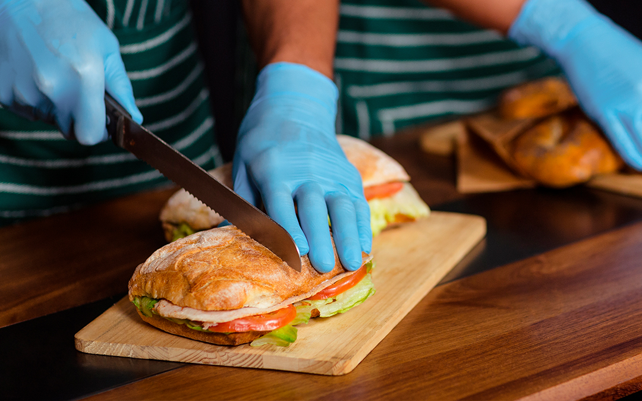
the blue latex glove at (302, 165) depth value - 0.662 metres
bigger of the sandwich at (358, 152) and the red tomato slice at (258, 321) - The sandwich
the blue latex glove at (302, 165) grip opening - 0.089 metres
longest side of the crusty bread roll at (222, 283) - 0.163 metres
